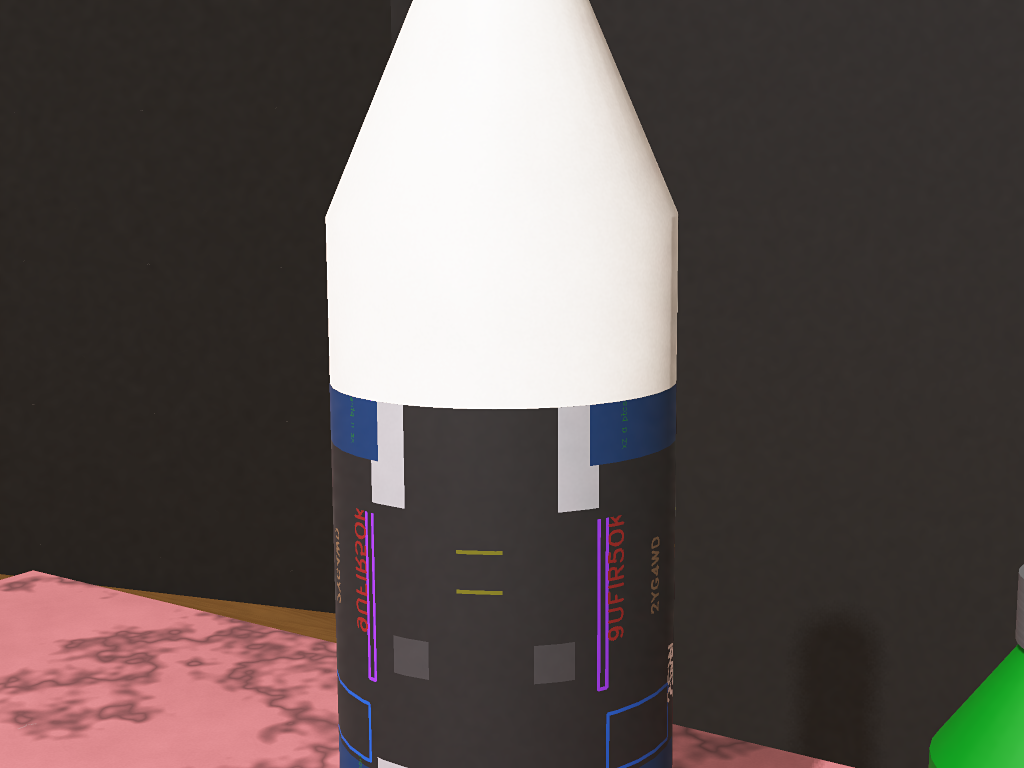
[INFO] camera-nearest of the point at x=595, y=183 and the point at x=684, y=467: the point at x=595, y=183
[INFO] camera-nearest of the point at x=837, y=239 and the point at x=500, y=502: the point at x=500, y=502
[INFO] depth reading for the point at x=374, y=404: 29.5 centimeters
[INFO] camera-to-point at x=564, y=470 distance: 28.9 centimeters
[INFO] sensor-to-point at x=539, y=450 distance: 28.7 centimeters
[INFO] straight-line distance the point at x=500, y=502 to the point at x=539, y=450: 1.3 centimeters
